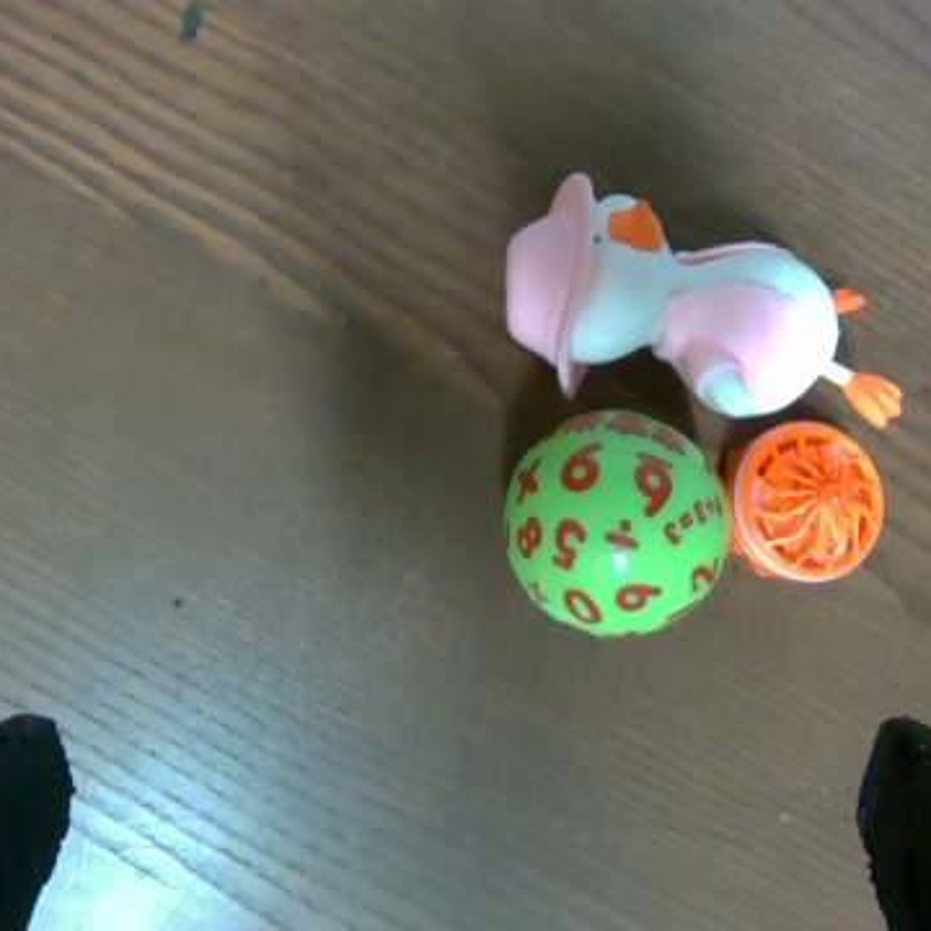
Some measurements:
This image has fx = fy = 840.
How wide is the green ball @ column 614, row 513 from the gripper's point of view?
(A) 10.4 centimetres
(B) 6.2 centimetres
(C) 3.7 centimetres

(B)

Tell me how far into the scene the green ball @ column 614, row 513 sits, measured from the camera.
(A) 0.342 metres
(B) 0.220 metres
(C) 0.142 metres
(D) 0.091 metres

(B)

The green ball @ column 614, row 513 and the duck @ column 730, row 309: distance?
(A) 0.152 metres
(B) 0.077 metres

(B)

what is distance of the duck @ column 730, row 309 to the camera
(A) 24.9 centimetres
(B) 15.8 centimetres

(A)

